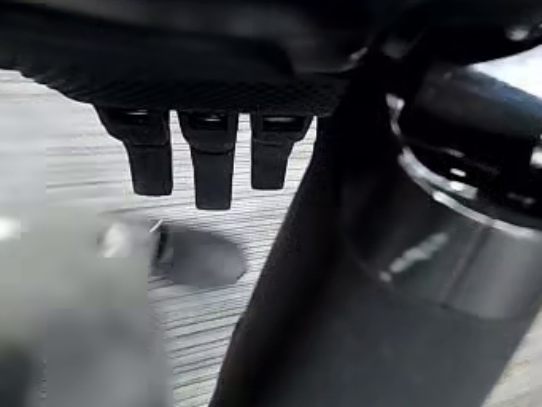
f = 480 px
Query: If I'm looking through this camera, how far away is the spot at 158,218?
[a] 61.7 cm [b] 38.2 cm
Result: a
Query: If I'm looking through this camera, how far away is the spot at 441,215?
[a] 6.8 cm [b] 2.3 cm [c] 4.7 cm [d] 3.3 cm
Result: a
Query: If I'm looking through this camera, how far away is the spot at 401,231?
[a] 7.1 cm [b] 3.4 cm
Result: a
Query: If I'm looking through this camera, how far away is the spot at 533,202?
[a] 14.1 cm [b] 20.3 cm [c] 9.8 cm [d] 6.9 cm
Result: d
